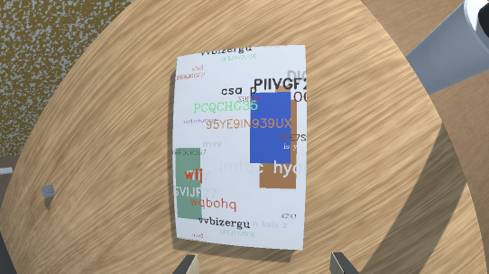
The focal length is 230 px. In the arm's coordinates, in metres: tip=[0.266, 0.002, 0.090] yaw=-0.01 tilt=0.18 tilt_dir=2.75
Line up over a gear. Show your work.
Gear: at (48, 191)
Spot straight below the gripper: (273, 237)
Offset right in the picture ~ -0.363 m
Offset up in the picture ~ 0.026 m
Picture right, in the arm's axes = (cos(yaw), sin(yaw)) = (cos(-0.01), sin(-0.01)) = (1.000, -0.010)
Picture up, in the arm's axes = (-sin(yaw), cos(yaw)) = (0.010, 1.000)
Move = offset right * picture right + offset up * picture up = -0.363 * (1.000, -0.010) + 0.026 * (0.010, 1.000) = (-0.363, 0.030) m
Target = tip + move = (0.266, 0.002) + (-0.363, 0.030) = (-0.097, 0.032) m
Distance to move = sqrt((-0.363)**2 + 0.030**2) = 0.364 m
Lined up to begin with (within 0.02 m)? 0.364 >= 0.02, so no
